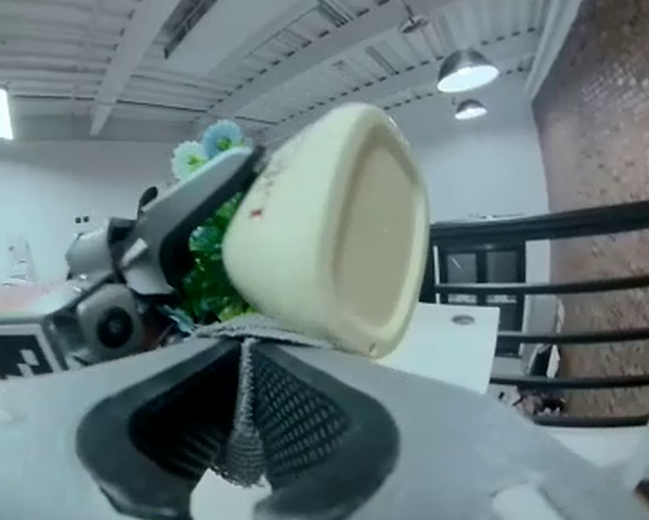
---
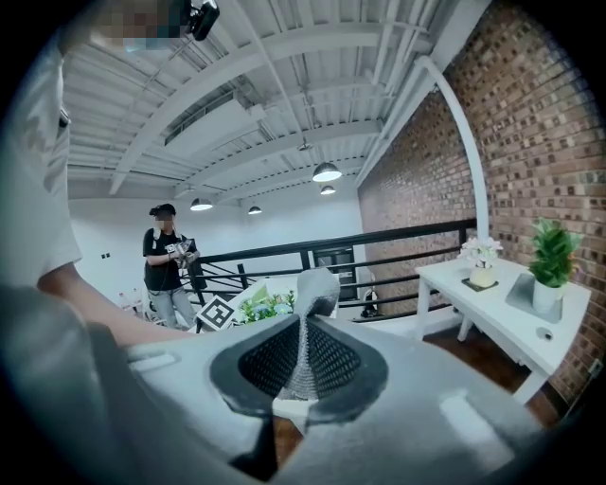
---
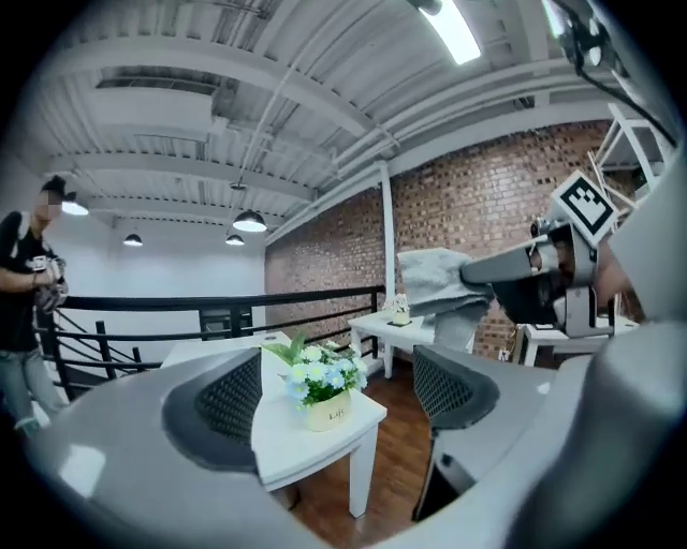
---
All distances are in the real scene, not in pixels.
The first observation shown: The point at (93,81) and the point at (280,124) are three hundred sixty-five centimetres apart.
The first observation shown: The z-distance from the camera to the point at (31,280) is two hundred centimetres.
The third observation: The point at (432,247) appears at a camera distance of one hundred forty-seven centimetres.
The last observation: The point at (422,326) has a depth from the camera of ninety centimetres.
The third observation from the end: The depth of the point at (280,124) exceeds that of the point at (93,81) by three hundred thirteen centimetres.
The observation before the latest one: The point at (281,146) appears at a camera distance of two hundred forty-four centimetres.
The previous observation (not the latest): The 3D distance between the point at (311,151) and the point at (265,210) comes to three hundred forty-three centimetres.
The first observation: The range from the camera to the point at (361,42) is two hundred ten centimetres.
